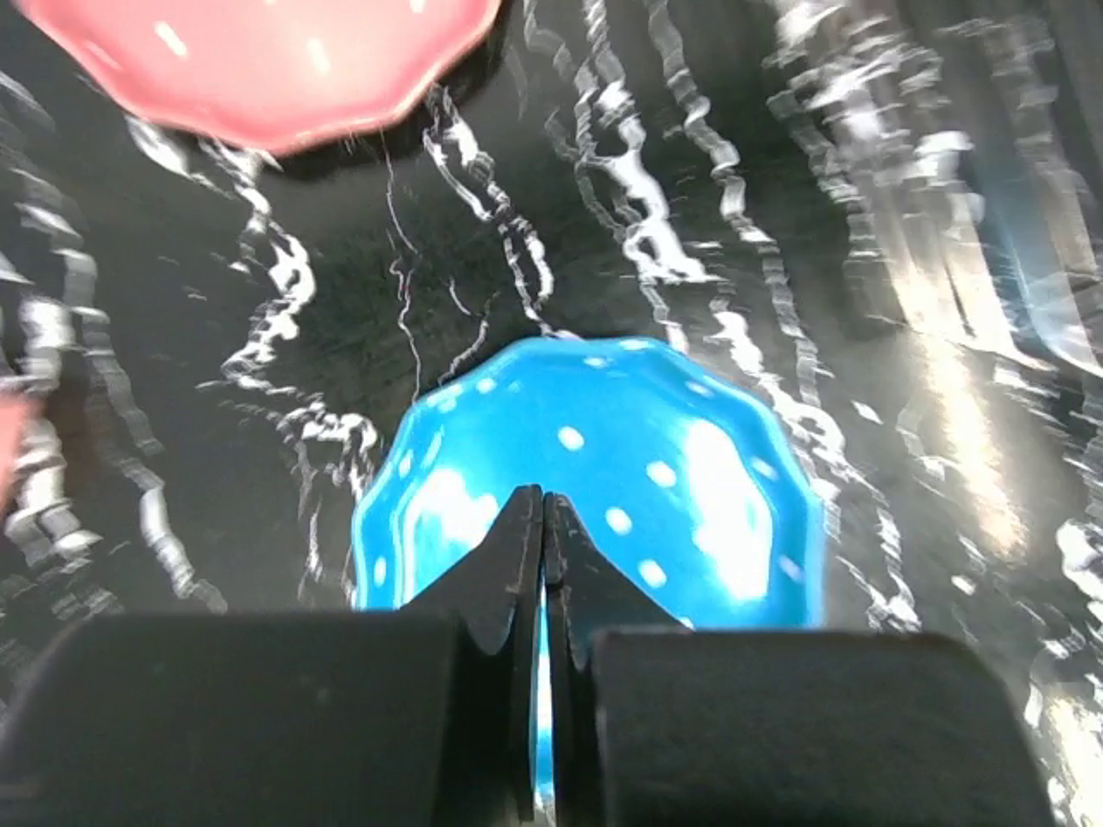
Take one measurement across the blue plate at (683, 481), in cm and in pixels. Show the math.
Real span: about 18.4 cm
Edge pixels: (383, 466), (811, 490)
Span in the image = sqrt((811 - 383)^2 + (490 - 466)^2) = 429 px
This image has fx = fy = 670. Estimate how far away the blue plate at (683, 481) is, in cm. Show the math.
Distance from the camera = focal length * real span / span in the image = 670 * 18.4 / 429 = 28.7 cm
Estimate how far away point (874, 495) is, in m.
0.305
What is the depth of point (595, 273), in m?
0.290
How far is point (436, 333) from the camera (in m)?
0.290
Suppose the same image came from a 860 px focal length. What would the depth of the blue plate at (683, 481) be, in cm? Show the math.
Distance from the camera = focal length * real span / span in the image = 860 * 18.4 / 429 = 36.9 cm
